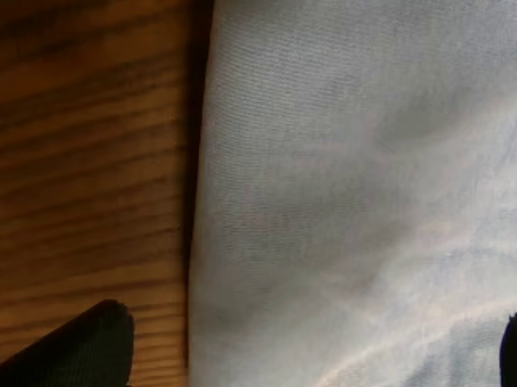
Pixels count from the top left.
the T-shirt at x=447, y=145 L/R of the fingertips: Right
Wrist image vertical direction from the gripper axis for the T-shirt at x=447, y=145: Up
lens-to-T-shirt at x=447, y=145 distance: 129 mm
